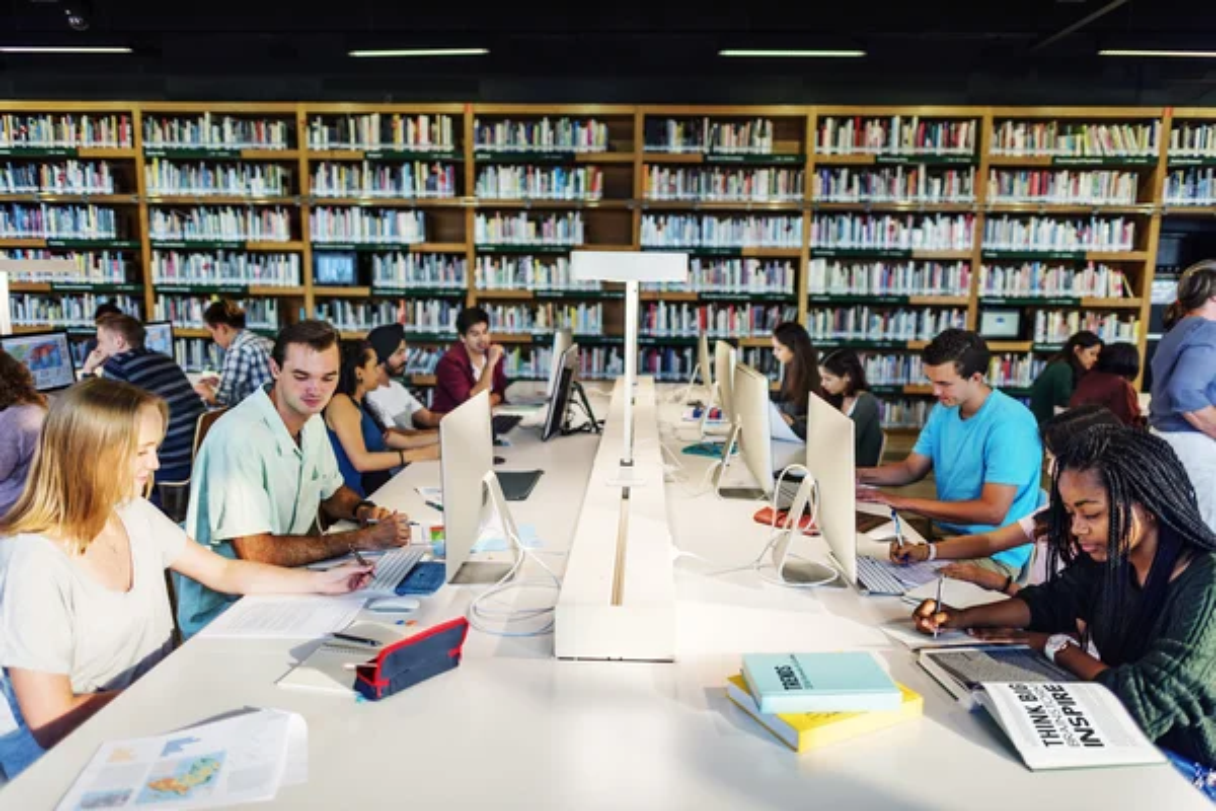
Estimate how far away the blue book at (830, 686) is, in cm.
156.5
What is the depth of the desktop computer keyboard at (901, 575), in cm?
229.3
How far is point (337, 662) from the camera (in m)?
1.727
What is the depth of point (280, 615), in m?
1.981
